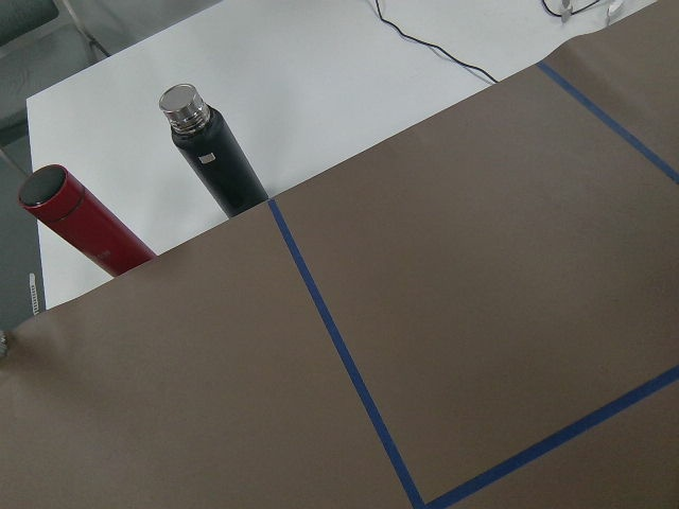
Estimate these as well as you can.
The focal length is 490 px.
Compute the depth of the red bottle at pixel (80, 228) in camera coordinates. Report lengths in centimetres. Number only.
59.3
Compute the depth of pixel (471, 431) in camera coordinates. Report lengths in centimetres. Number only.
44.8
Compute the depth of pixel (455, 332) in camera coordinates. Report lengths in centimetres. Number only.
49.7
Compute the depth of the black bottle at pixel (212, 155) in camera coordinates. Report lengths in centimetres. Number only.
62.0
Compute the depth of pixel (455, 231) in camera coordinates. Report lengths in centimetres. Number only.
55.5
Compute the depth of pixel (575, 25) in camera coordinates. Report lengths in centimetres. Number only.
82.4
